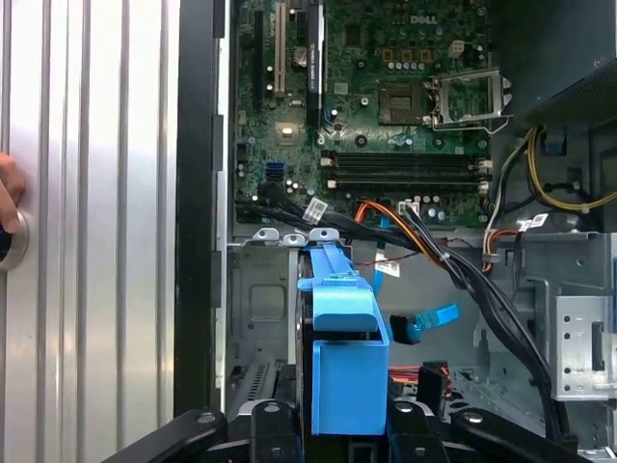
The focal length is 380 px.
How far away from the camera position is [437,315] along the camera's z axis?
0.198m

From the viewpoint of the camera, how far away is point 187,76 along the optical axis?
208mm

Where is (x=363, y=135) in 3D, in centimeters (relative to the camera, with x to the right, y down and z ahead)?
(5.5, -9.6, 36.8)

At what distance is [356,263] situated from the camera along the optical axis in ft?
1.029

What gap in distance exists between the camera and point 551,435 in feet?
0.776

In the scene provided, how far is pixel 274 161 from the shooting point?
36.5 cm

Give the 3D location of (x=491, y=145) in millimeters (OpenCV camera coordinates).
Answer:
(184, -91, 379)

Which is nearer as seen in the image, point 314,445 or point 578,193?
point 314,445

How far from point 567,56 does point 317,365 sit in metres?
0.296

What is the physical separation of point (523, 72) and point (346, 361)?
329 mm

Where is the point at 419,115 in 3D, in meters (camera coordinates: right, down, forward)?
(0.109, -0.116, 0.367)

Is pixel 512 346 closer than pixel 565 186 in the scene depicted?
Yes

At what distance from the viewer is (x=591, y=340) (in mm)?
220

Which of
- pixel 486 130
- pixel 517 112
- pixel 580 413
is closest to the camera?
pixel 580 413

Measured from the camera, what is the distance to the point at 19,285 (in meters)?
0.378

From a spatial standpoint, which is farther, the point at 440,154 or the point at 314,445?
the point at 440,154

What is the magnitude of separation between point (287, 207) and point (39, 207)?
0.870 ft

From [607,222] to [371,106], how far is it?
24.5cm

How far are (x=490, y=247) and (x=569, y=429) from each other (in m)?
0.155

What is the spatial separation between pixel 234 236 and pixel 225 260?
0.158 m

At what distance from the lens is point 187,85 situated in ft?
0.683

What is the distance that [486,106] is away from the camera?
1.201 feet

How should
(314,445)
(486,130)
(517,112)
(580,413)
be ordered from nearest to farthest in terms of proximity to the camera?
(314,445) → (580,413) → (517,112) → (486,130)
